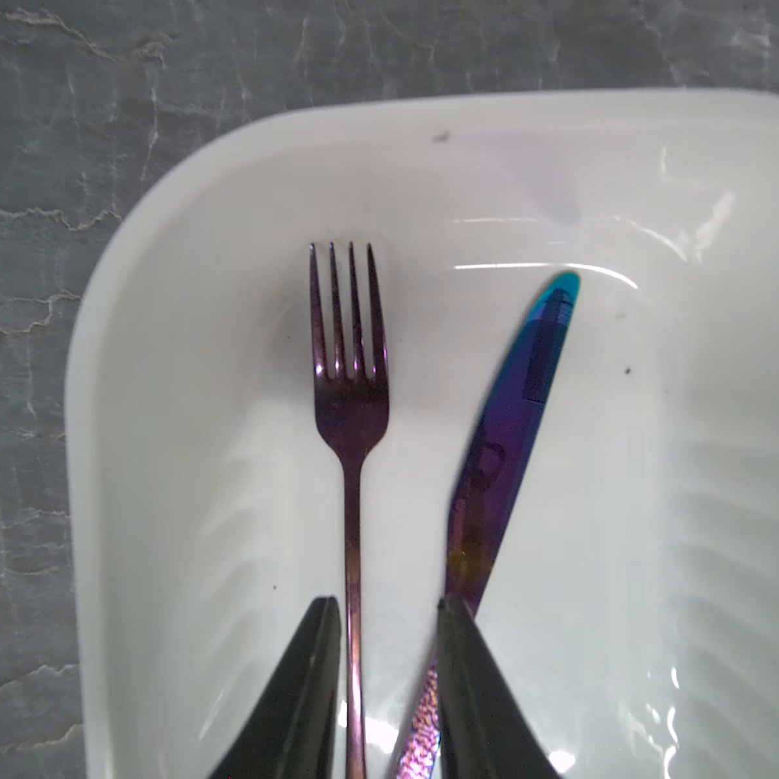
If I want to set a napkin beside the fork at (352, 431) on the side facing the knife at (509, 431), which side of the fork at (352, 431) is that in the image, right or left? -> right
After the fork at (352, 431) and the knife at (509, 431) trade places, the fork at (352, 431) ends up on which side of where it started in the image, left or right? -> right
